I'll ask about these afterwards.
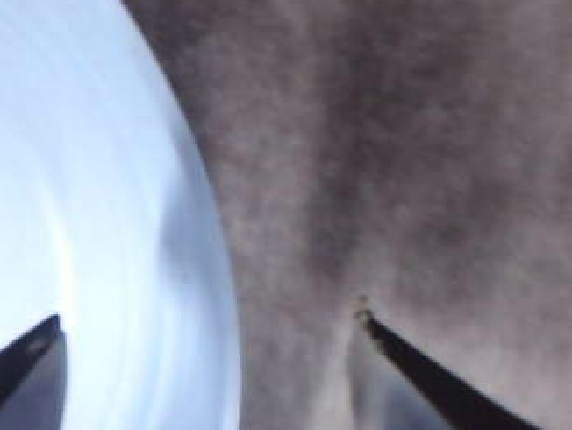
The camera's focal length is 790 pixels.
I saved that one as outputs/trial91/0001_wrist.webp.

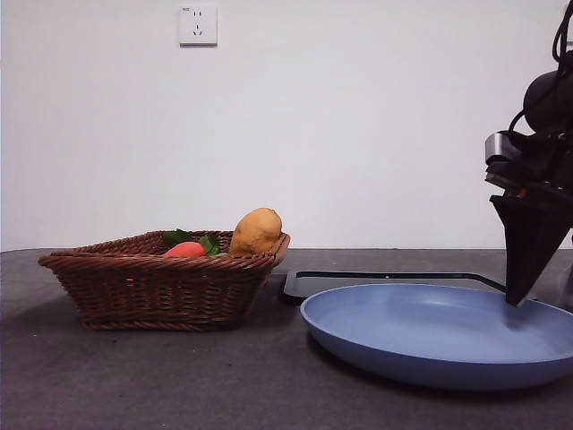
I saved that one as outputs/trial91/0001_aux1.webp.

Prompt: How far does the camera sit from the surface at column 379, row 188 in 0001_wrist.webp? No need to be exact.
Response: 0.14 m

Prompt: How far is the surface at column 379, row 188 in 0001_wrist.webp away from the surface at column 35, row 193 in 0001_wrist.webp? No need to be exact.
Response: 0.06 m

